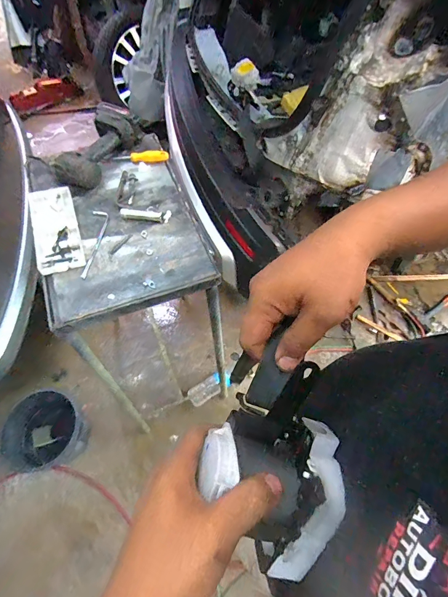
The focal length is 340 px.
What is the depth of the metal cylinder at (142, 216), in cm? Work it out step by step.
Edges: (119, 213), (171, 216)
True size parallel to the image plane ≈ 11.2 cm
Size in the image = √((171 − 119)² + (216 − 213)²) = 52 px
Distance = focal length × true size / size in the image = 340 × 11.2 / 52 = 73.2 cm
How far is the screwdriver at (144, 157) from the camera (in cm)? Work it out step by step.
Edges: (112, 159), (169, 156)
True size parallel to the image plane ≈ 13.9 cm
Size in the image = √((169 − 112)² + (159 − 156)²) = 57 px
Distance = focal length × true size / size in the image = 340 × 13.9 / 57 = 82.9 cm
